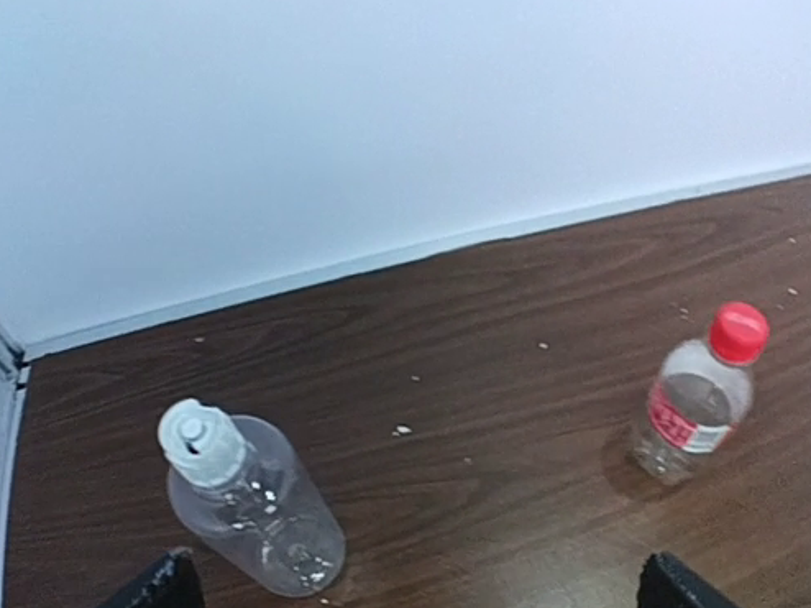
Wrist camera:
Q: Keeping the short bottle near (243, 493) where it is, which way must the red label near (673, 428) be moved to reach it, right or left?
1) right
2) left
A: 2
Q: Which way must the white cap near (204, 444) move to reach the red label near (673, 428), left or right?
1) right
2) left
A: 1
